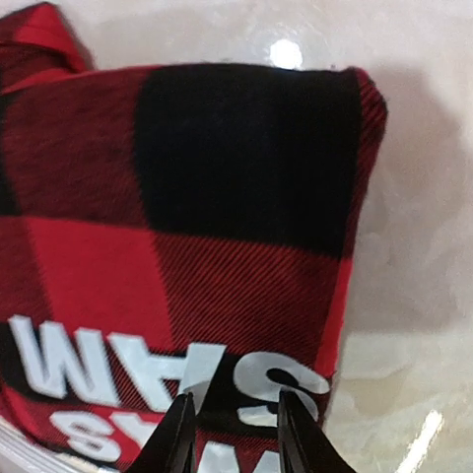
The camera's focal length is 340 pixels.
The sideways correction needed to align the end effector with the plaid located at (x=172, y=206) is 0.6 in left.
